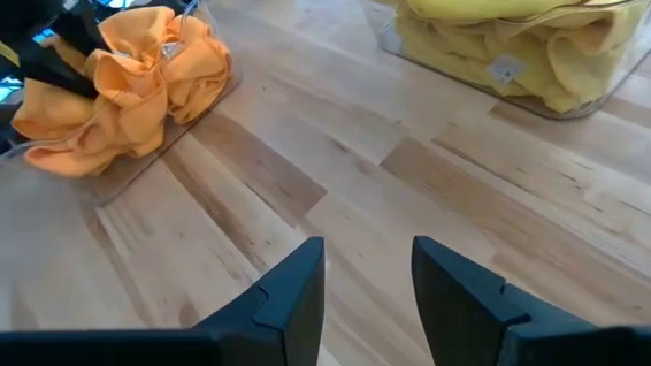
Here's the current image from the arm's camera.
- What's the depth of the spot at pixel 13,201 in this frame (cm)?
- about 49.0 centimeters
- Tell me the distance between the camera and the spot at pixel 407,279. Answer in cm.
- about 26.2 centimeters
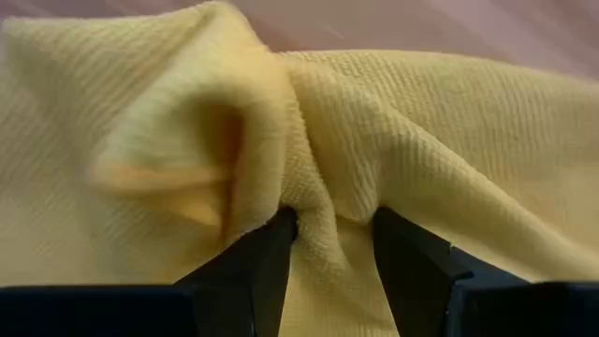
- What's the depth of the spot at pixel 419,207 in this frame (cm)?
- about 10.4 centimeters
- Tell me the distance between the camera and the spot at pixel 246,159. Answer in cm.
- about 9.1 centimeters
